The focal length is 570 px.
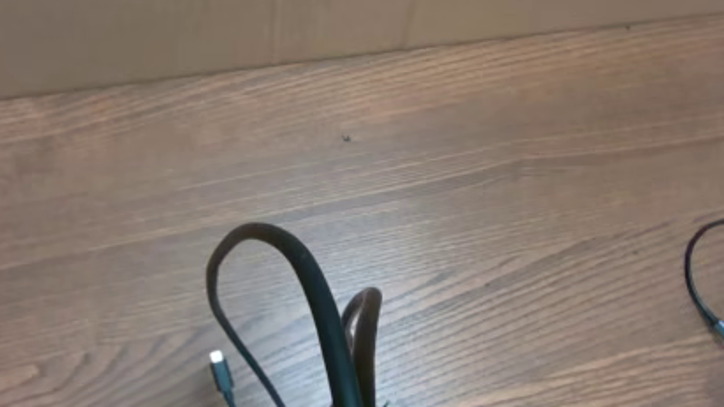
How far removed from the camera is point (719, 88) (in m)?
0.711

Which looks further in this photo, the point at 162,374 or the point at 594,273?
the point at 594,273

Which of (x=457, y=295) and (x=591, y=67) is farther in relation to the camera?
(x=591, y=67)

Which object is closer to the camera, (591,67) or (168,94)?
(168,94)

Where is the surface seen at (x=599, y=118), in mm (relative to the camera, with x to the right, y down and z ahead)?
(274, -97, 660)

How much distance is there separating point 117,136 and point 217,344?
0.735ft

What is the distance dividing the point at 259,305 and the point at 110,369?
134mm

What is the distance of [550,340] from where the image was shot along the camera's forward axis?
54.5 cm

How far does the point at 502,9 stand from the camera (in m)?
0.636

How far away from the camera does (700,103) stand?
27.42 inches

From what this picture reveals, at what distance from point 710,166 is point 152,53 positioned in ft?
2.043

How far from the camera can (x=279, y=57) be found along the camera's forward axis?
607 mm

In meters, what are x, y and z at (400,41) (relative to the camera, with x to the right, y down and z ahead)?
(0.043, -0.176, 0.638)

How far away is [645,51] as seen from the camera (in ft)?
2.340

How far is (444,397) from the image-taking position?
507 mm

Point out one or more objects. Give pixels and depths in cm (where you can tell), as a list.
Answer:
- small plug [217, 363]: 48.5 cm
- held cable [317, 307]

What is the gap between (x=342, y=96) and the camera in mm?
615

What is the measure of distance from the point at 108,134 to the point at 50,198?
8.0 cm
